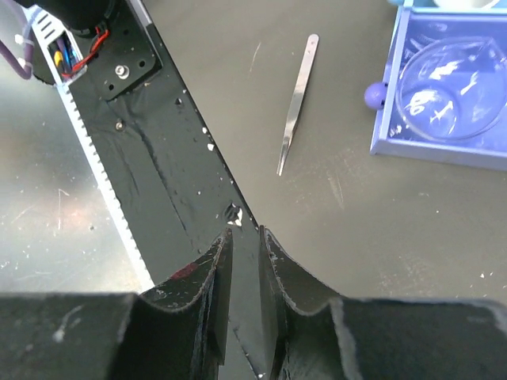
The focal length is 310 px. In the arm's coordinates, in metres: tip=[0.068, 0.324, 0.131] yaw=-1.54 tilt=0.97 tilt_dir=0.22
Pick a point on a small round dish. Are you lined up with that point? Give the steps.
Small round dish: at (451, 89)
Spot straight below the gripper: (286, 226)
Error right in the image ≈ 0.127 m
Error up in the image ≈ 0.103 m
Image right, in the arm's axes = (cos(yaw), sin(yaw)) = (cos(-1.54), sin(-1.54)) = (0.031, -1.000)
Image up, in the arm's axes = (-sin(yaw), cos(yaw)) = (1.000, 0.031)
Move = error right · image right + error up · image up = 0.127 · (0.031, -1.000) + 0.103 · (1.000, 0.031) = (0.107, -0.124) m
Target = tip + move = (0.068, 0.324) + (0.107, -0.124) = (0.175, 0.200) m
Distance to move = √(0.107² + (-0.124)²) = 0.164 m
Lined up (within 0.02 m)? 0.164 ≥ 0.02, so no
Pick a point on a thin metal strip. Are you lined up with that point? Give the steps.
Thin metal strip: at (113, 206)
Spot straight below the gripper: (286, 226)
Error right in the image ≈ -0.177 m
Error up in the image ≈ 0.017 m
Image right, in the arm's axes = (cos(yaw), sin(yaw)) = (cos(-1.54), sin(-1.54)) = (0.031, -1.000)
Image up, in the arm's axes = (-sin(yaw), cos(yaw)) = (1.000, 0.031)
Move = error right · image right + error up · image up = -0.177 · (0.031, -1.000) + 0.017 · (1.000, 0.031) = (0.012, 0.178) m
Target = tip + move = (0.068, 0.324) + (0.012, 0.178) = (0.080, 0.502) m
Distance to move = √(0.012² + 0.178²) = 0.178 m
Lined up (within 0.02 m)? 0.178 ≥ 0.02, so no
